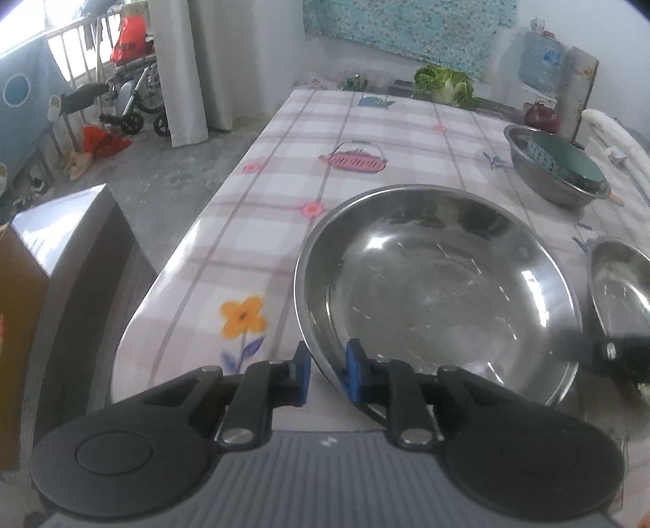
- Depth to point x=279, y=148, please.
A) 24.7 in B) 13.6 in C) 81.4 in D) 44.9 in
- B)
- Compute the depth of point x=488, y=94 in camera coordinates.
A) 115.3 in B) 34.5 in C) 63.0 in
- C)
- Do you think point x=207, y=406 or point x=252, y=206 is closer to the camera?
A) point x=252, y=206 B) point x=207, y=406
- B)
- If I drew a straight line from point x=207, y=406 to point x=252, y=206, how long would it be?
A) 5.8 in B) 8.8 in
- B)
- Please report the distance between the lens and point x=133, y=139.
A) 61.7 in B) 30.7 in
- A)
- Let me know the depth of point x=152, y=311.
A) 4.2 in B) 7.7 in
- B)
